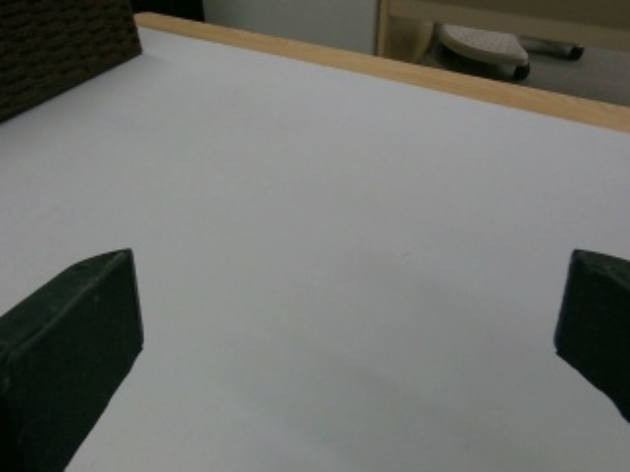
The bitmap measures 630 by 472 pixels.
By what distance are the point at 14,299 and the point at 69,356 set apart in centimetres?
23.1

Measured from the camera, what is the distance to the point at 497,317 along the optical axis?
232 mm

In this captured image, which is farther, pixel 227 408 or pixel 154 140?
pixel 154 140

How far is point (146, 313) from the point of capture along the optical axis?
0.24 metres

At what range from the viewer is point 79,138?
0.38 meters

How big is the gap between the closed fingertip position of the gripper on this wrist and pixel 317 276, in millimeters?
146

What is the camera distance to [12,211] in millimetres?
311

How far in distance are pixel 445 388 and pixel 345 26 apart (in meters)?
1.51

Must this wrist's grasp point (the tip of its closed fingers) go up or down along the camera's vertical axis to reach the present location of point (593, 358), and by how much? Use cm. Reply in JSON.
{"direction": "down", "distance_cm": 1.8}

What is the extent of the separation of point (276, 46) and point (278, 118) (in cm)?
21.8

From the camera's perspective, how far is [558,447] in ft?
0.60

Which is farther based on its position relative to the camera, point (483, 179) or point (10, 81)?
point (10, 81)

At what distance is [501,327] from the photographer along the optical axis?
228mm

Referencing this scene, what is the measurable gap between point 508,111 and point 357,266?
0.23m

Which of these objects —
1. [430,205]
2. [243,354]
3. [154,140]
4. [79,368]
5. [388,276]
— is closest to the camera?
[79,368]

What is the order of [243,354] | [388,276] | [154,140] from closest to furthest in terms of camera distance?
[243,354] < [388,276] < [154,140]

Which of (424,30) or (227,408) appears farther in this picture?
(424,30)

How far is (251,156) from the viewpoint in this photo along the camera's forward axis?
35.0 cm

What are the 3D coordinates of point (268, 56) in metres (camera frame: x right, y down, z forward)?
(-0.054, -0.209, 0.495)

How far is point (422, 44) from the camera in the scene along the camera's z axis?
5.944ft

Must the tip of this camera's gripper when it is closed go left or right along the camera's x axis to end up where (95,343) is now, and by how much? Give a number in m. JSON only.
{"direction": "left", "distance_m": 0.046}

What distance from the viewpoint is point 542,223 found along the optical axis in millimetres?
284

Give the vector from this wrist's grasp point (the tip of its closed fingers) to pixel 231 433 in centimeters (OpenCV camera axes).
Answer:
(-4.5, 8.4, 8.1)

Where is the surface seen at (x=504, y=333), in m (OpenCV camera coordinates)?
(0.100, 0.051, 0.226)

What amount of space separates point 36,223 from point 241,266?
0.16m

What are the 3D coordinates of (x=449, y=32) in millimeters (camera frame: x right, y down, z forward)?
(555, -840, 1761)
